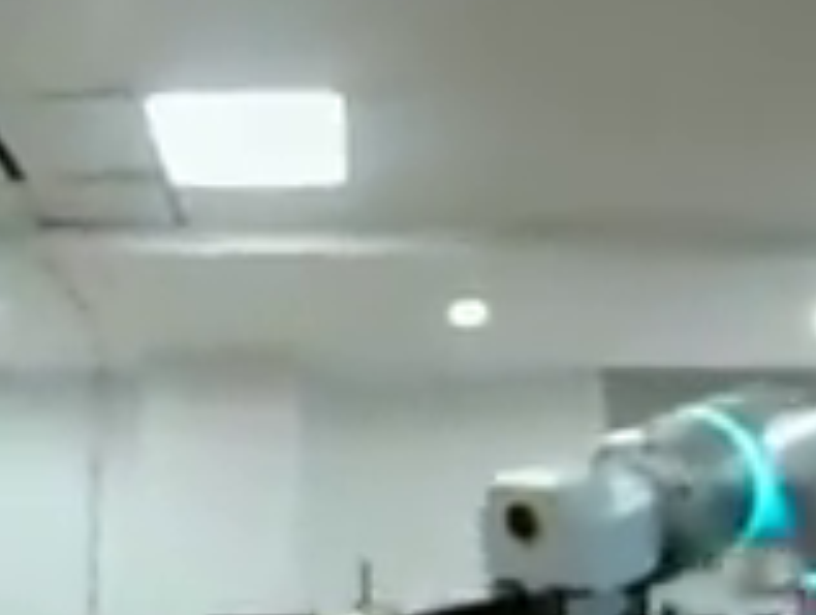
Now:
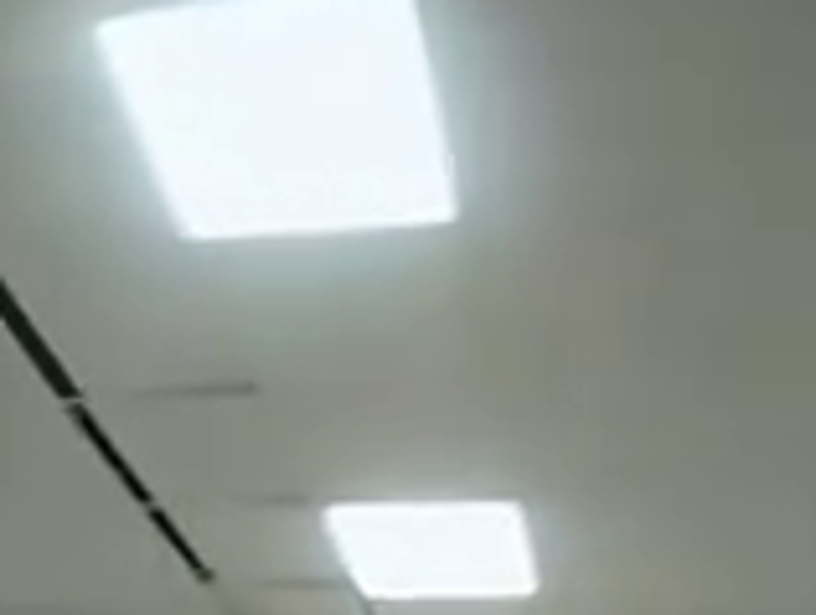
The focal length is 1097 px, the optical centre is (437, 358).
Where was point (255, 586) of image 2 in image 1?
[63, 183]
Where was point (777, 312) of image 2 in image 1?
out of view
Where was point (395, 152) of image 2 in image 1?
out of view
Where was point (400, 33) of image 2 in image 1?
out of view
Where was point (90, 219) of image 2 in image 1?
out of view
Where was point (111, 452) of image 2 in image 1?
out of view
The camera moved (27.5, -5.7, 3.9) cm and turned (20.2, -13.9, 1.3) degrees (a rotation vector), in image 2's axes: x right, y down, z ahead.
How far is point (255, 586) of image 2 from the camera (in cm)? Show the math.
Match in image 1: (63, 183)
Lens distortion: too large to triangulate
Depth ≈ 384.0 cm
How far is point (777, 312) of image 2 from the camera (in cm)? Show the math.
Match in image 1: out of view, so can't triangulate
Depth ≈ 244.1 cm
